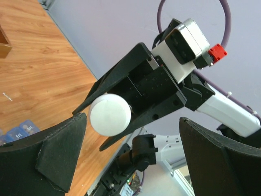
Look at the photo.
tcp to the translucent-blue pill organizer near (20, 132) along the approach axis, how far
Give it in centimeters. Close to 6.9cm.
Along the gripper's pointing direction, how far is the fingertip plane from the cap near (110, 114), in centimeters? I'd say 1.1cm.
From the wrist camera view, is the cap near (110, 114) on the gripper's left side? Yes.
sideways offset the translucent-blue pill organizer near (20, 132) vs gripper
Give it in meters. Roughly 0.233m to the left for the translucent-blue pill organizer near (20, 132).
